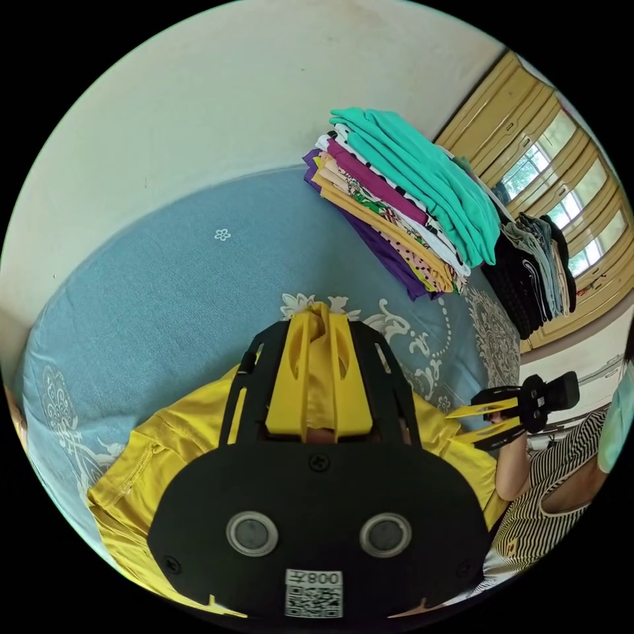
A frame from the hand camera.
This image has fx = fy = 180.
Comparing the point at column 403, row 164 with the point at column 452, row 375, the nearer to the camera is the point at column 403, row 164.
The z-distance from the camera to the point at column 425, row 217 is twenty-seven centimetres.
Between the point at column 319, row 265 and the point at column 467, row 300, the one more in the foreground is the point at column 319, row 265.
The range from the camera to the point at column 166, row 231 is twenty-three centimetres.
